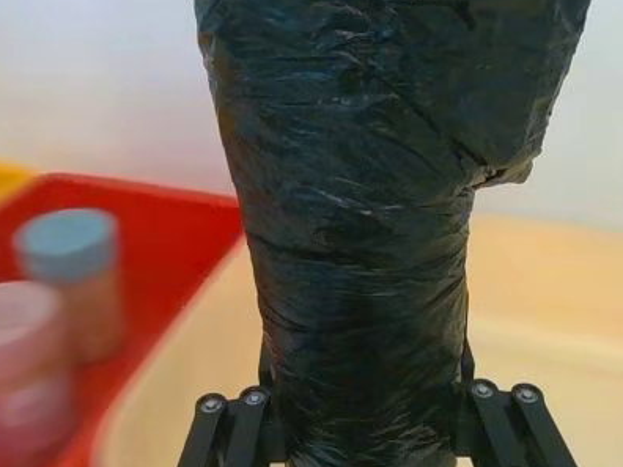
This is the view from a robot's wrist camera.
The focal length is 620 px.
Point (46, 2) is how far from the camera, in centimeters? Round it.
46 centimeters
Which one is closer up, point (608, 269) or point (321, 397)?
point (321, 397)
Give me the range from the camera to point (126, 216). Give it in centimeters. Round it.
44 centimeters
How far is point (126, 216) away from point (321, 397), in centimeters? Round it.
33 centimeters
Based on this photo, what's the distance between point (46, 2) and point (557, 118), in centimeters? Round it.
37 centimeters
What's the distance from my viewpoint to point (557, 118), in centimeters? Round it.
38 centimeters
